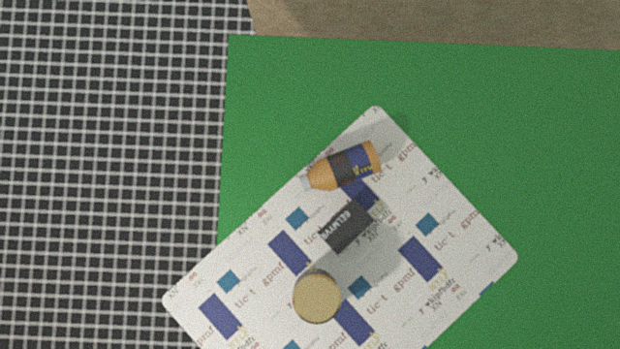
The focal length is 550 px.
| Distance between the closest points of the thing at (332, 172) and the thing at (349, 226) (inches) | 1.0in |
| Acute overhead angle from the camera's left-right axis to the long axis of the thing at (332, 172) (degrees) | 22° |
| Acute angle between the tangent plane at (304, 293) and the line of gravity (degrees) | 90° |
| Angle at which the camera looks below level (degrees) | 85° |
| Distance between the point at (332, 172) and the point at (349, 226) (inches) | 3.8in |
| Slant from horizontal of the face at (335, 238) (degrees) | 0° |
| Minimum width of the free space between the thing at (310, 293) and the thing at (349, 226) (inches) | 1.3in |
